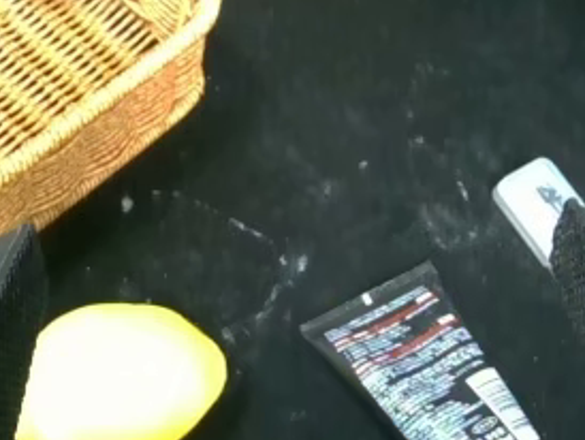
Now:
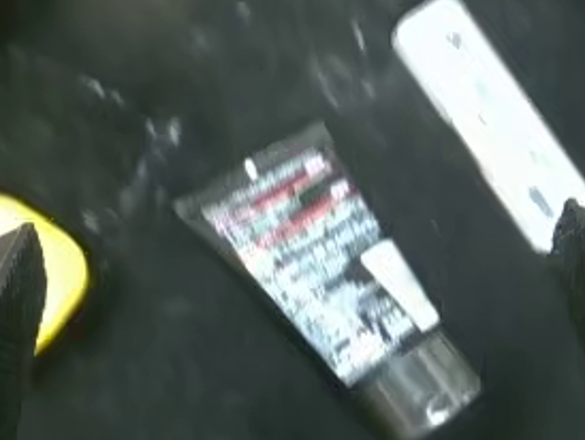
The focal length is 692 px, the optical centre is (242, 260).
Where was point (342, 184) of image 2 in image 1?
[448, 314]
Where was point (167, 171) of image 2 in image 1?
[295, 298]
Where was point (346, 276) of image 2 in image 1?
[453, 395]
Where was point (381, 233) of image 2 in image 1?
[484, 360]
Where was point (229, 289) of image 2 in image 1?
[346, 402]
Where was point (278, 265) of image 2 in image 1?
[391, 382]
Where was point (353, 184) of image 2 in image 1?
[457, 315]
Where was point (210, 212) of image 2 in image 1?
[330, 332]
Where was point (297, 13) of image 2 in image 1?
[410, 170]
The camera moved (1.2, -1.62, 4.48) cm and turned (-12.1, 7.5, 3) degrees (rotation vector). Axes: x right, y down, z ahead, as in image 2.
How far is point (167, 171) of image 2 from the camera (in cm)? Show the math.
In image 1: (295, 298)
Lens distortion: small
With the camera's turn undone = (295, 298) rotated by (12.1, -7.5, -3) degrees = (202, 150)
Shift in x = 202 - 167 = 35 px
Pixels from centre = 202 - 242 = -40 px
Depth = (focal length × move right - pixels from centre × move ahead) / shift = (692 × 1.2 - (-40) × 4.48) / 35 = (830.4 - (-179.2)) / 35 = 1009.6 / 35 = 28.8 cm
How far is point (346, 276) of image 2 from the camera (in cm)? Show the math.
In image 1: (453, 395)
Lens distortion: small
With the camera's turn undone = (453, 395) rotated by (12.1, -7.5, -3) degrees = (357, 237)
Shift in y = 237 - 276 = -39 px
Pixels from centre = 237 - 260 = -23 px
Depth = (focal length × move down - pixels from centre × move ahead) / shift = (692 × (-1.62) - (-23) × 4.48) / (-39) = (-1121.04 - (-103.04)) / (-39) = -1018 / (-39) = 26.1 cm
